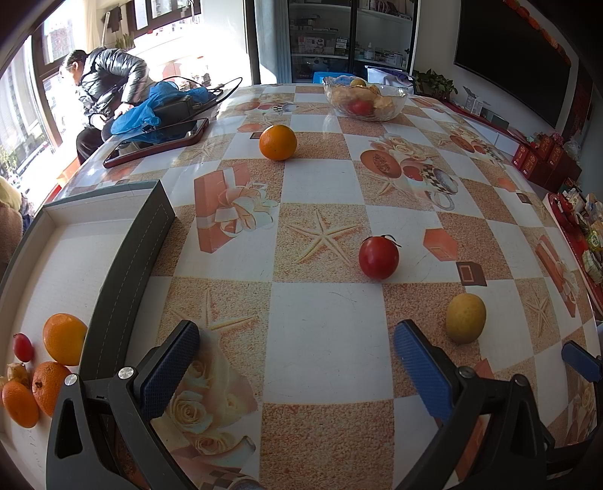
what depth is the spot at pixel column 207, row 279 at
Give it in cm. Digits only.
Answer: 13
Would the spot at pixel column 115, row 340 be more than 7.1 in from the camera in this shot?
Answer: no
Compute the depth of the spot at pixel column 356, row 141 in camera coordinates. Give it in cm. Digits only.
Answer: 23
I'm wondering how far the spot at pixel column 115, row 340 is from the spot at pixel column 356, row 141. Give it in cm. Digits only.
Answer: 27
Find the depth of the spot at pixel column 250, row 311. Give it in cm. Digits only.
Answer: 12
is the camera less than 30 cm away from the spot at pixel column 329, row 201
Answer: yes
